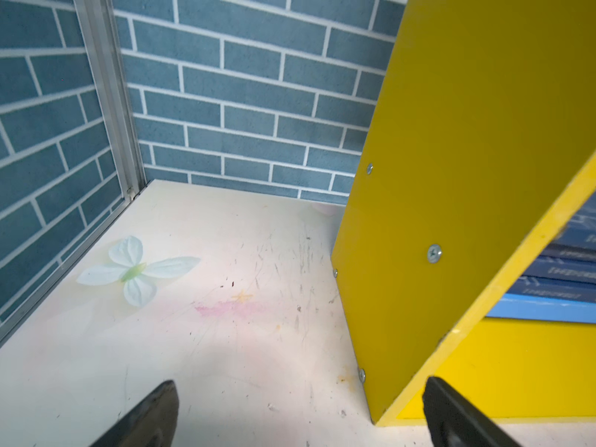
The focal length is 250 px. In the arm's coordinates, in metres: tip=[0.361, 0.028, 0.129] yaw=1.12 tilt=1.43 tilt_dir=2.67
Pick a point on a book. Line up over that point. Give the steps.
Book: pixel (561, 270)
Spot straight below the gripper: below the picture
Error right in the picture ≈ 0.121 m
Error up in the picture ≈ 0.042 m
Picture right, in the arm's axes = (cos(yaw), sin(yaw)) = (cos(1.12), sin(1.12)) = (0.436, 0.900)
Picture up, in the arm's axes = (-sin(yaw), cos(yaw)) = (-0.900, 0.436)
Move = error right × picture right + error up × picture up = 0.121 × (0.436, 0.900) + 0.042 × (-0.900, 0.436) = (0.015, 0.127) m
New position = tip + move = (0.361, 0.028) + (0.015, 0.127) = (0.376, 0.155) m
Distance to move = √(0.015² + 0.127²) = 0.128 m
Lined up before moving (within 0.02 m)? 0.128 ≥ 0.02, so no
